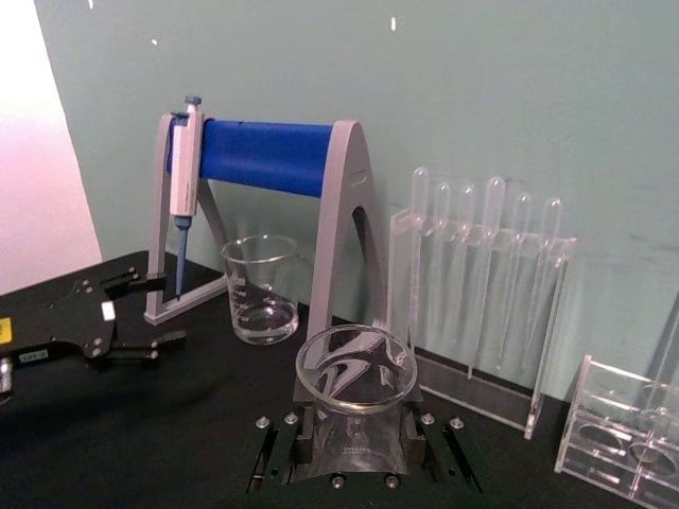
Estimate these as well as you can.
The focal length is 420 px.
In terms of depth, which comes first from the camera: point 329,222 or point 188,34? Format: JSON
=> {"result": "point 329,222"}
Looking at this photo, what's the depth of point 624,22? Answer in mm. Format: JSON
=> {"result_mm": 301}
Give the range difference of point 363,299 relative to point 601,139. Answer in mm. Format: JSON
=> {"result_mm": 217}
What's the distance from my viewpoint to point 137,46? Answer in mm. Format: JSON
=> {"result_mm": 668}
